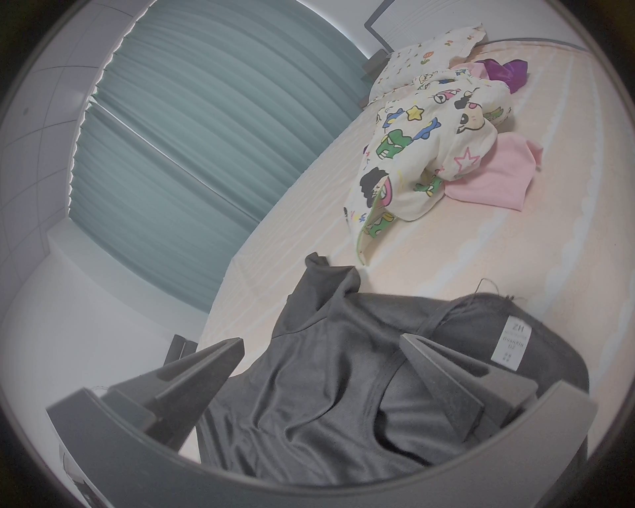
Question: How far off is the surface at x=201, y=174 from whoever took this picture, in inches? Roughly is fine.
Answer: 48 in.

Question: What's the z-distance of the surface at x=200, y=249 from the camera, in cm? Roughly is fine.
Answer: 164 cm.

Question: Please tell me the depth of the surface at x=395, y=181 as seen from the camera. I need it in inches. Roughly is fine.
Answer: 6 in.

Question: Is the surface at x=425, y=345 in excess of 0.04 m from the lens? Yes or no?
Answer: Yes.

